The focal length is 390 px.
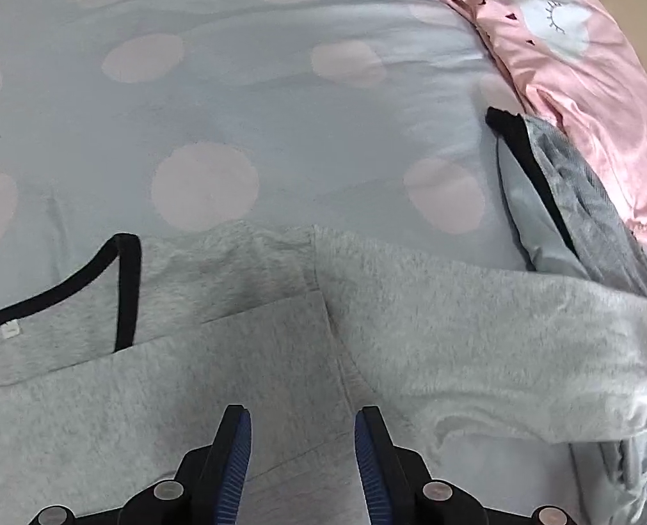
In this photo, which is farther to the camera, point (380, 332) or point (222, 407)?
point (380, 332)

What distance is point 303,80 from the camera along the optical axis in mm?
312

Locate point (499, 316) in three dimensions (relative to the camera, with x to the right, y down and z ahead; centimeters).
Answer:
(13.6, 3.8, 27.9)

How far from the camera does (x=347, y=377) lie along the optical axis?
0.23 meters

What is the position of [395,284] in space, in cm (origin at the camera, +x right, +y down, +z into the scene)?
(4.9, 1.4, 26.5)

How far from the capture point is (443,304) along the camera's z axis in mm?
270

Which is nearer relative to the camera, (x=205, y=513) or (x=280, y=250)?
(x=205, y=513)

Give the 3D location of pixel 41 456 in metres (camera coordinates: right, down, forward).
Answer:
(-0.169, 0.111, 0.169)

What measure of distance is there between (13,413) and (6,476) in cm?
4.3

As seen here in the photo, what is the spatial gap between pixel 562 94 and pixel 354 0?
0.26 meters

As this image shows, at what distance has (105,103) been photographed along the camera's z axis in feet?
0.86

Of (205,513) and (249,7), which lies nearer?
(205,513)

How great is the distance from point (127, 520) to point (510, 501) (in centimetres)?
28.1

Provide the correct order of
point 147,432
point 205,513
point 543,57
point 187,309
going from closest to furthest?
point 205,513 < point 147,432 < point 187,309 < point 543,57

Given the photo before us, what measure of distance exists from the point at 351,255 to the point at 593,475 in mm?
289

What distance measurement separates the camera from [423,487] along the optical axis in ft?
0.24

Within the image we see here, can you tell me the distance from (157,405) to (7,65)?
35.9cm

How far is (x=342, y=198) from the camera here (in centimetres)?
27.8

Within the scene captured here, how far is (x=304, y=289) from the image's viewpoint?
0.812 feet

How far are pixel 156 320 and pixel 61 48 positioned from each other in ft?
0.96

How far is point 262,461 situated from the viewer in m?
0.20

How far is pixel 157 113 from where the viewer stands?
0.880 ft

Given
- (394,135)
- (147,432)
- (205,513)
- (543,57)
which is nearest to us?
(205,513)
